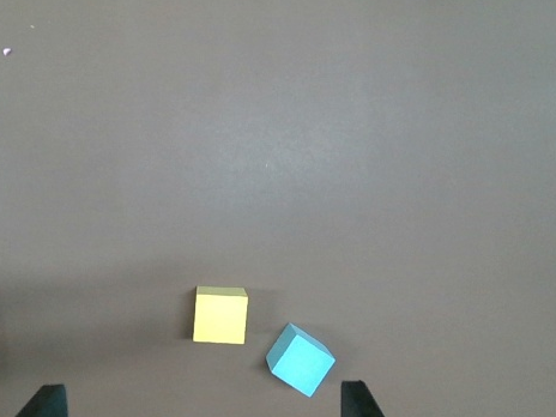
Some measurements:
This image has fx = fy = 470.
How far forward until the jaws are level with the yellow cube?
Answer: That'd be 15.5 inches.
